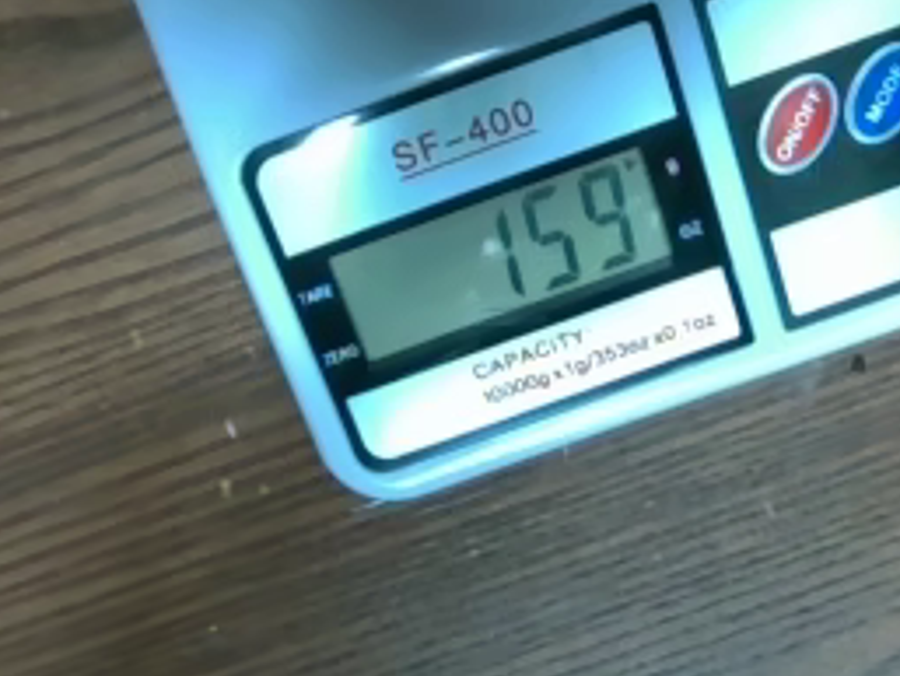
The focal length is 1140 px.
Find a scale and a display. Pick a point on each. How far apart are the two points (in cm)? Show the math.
Scale: pixel (642, 127), depth ~ 17.7 cm
Display: pixel (565, 232), depth ~ 18.1 cm
Offset across the image ~ 2.0 cm
Depth offset = 18.1 - 17.7 = 0.4 cm
Total distance = sqrt(offset across the image**2 + depth offset**2) = sqrt(2.0**2 + 0.4**2) = 2.0 cm
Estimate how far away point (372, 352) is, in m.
0.184
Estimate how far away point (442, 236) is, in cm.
18.0
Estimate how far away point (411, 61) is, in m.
0.171
